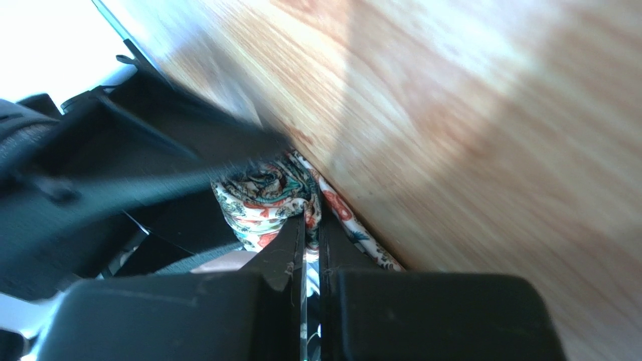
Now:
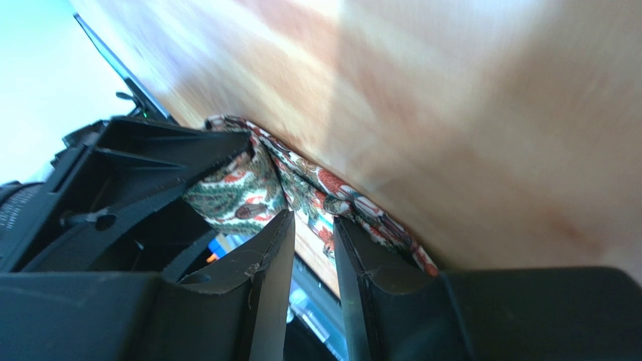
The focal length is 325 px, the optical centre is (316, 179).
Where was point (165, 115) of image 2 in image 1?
[169, 82]
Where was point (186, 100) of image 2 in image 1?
[186, 70]
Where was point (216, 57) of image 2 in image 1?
[209, 28]
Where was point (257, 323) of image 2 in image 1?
on the gripper
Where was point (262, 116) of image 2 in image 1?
[264, 103]
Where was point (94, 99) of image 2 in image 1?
[98, 61]
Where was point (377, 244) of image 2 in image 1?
on the gripper
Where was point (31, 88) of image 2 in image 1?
[33, 50]
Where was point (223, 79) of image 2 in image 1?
[219, 55]
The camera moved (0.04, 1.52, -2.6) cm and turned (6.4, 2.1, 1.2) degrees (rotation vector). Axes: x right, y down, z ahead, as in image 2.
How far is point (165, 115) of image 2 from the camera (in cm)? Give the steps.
Same point in image 1: (169, 82)
Lens distortion: small
Without the rotation = (169, 82) rotated by (-6.4, -2.1, -1.2) degrees = (157, 122)
Parallax in x = 157 − 165 = -8 px, too small to triangulate
Depth ≈ 47.4 cm
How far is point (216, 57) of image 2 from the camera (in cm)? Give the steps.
Same point in image 1: (209, 28)
Lens distortion: small
Without the rotation = (209, 28) rotated by (-6.4, -2.1, -1.2) degrees = (198, 71)
Parallax in x = 198 − 216 = -18 px
Pixels from centre = 198 − 316 = -118 px
Depth = (focal length × move right − pixels from centre × move ahead) / parallax = (325 × 0.04 − (-118) × (-2.6)) / (-18) = (13 − 306.8) / (-18) = -293.8 / (-18) = 16.3 cm
